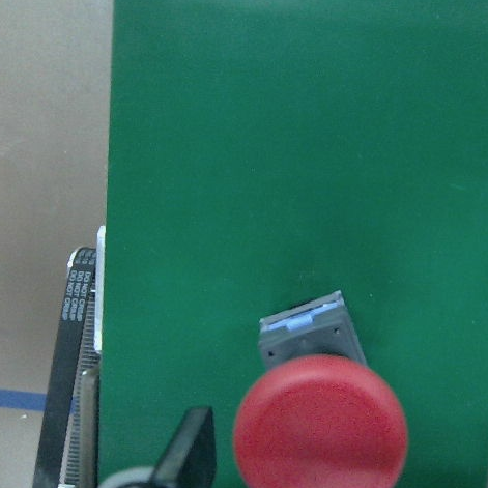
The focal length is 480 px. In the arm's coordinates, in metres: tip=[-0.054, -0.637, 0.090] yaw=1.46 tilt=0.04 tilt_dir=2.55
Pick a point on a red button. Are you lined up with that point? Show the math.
Red button: pixel (320, 426)
Where the gripper would land: (352, 415)
Gap right in the picture ≈ -0.011 m
Gap up in the picture ≈ 0.006 m (as if seen from straight overhead; perspective puts the point's pixel below the landing spot)
Picture right, in the arm's axes = (cos(yaw), sin(yaw)) = (cos(1.46), sin(1.46)) = (0.111, 0.994)
Picture up, in the arm's axes = (-sin(yaw), cos(yaw)) = (-0.994, 0.111)
Move = gap right · picture right + gap up · picture up = -0.011 · (0.111, 0.994) + 0.006 · (-0.994, 0.111) = (-0.007, -0.010) m
New position = tip + move = (-0.054, -0.637) + (-0.007, -0.010) = (-0.061, -0.647) m
Length of the move = √((-0.007)² + (-0.010)²) = 0.012 m
Lined up (within 0.02 m)? 0.012 < 0.02, so yes
